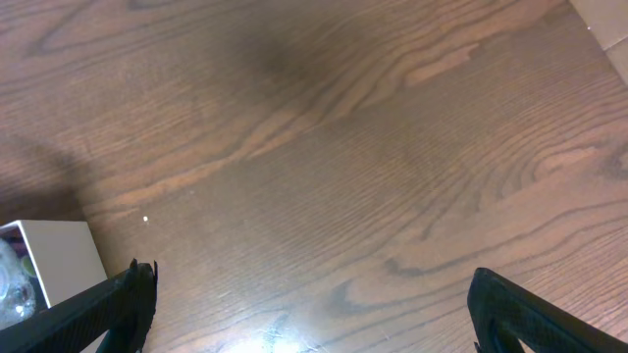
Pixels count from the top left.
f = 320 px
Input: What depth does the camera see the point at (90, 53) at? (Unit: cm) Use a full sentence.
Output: The image puts the point at (90, 53) at a depth of 40.4 cm.
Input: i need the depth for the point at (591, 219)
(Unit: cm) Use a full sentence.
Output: The image puts the point at (591, 219) at a depth of 39.6 cm.
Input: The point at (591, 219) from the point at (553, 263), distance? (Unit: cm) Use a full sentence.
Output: Measured point to point, the point at (591, 219) and the point at (553, 263) are 7.7 cm apart.
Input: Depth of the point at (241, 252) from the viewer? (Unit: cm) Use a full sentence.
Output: By my estimate, the point at (241, 252) is 37.1 cm from the camera.
